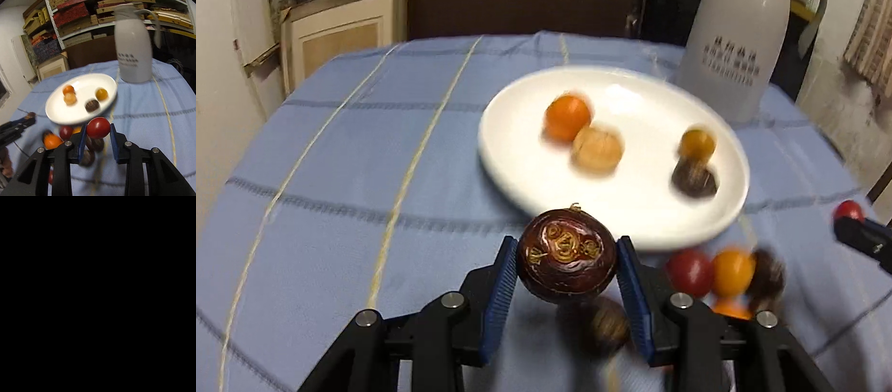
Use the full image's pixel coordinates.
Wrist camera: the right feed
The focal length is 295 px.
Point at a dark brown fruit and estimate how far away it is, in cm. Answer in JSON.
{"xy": [567, 262], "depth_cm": 10.8}
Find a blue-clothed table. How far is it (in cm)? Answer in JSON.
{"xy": [332, 192], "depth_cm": 21.2}
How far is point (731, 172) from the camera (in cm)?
25.8
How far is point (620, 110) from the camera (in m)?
0.344
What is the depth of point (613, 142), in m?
0.246
